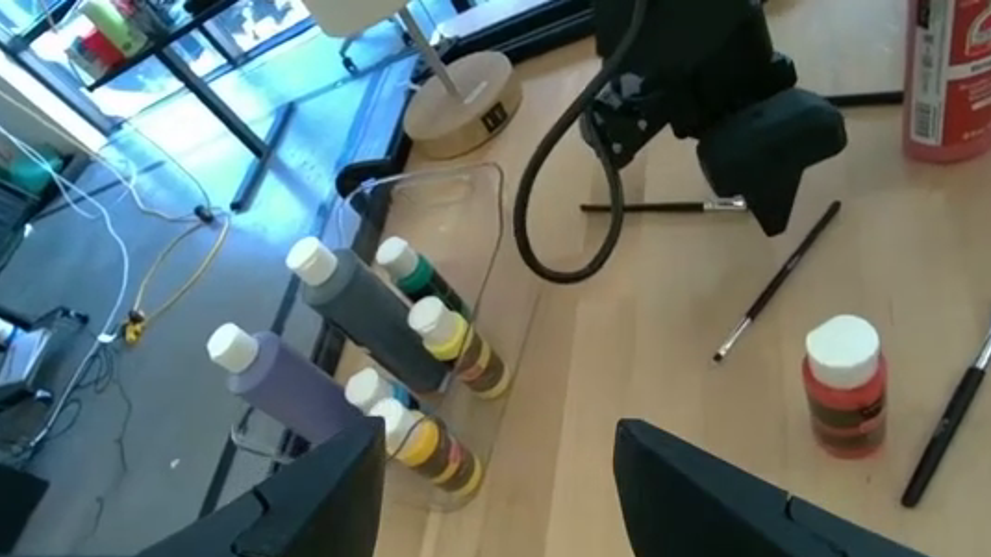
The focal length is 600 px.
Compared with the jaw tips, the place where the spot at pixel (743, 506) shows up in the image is lower.
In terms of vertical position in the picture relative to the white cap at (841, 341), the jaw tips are further down.
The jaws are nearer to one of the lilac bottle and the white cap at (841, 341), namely the white cap.
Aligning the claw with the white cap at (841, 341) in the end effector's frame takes 16.3 cm right and 3.4 cm down.
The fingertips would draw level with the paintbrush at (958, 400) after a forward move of 18.0 cm.
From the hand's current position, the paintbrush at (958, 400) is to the right.
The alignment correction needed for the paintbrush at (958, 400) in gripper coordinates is 25.4 cm right and 7.9 cm down.
